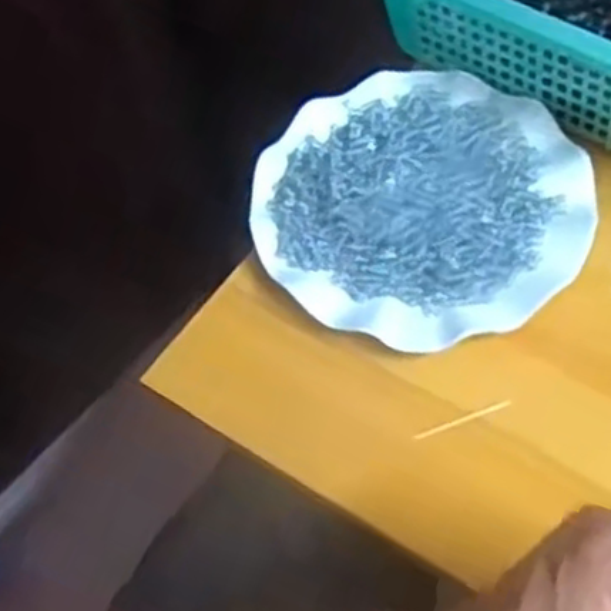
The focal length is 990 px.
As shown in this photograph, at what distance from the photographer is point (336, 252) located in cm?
53.1

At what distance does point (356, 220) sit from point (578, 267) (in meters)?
0.119

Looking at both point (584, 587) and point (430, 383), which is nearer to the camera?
point (584, 587)

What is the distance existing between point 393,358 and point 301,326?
0.053 metres

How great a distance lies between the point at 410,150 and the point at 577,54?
0.338 ft

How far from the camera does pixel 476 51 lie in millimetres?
574

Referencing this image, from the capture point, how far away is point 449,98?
23.05 inches

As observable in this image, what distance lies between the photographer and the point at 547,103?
0.565 meters

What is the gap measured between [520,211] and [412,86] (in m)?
0.111

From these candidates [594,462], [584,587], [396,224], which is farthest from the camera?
[396,224]

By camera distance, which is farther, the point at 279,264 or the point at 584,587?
the point at 279,264

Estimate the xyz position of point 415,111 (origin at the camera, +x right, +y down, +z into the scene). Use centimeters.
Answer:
(6.4, -11.4, 58.1)

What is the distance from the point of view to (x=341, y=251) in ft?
1.739

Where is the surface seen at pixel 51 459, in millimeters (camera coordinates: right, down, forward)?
(-269, 163, 1055)

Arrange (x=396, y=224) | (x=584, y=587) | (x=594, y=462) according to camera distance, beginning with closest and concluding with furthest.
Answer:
(x=584, y=587) → (x=594, y=462) → (x=396, y=224)

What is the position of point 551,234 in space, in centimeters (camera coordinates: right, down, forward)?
(13.2, -3.8, 52.7)

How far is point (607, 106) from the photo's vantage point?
0.536 metres

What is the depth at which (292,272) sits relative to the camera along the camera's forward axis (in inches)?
20.76

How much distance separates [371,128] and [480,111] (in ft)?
0.216

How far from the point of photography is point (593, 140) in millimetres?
563

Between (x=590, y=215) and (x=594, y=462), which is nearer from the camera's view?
(x=594, y=462)

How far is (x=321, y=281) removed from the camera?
1.728 feet
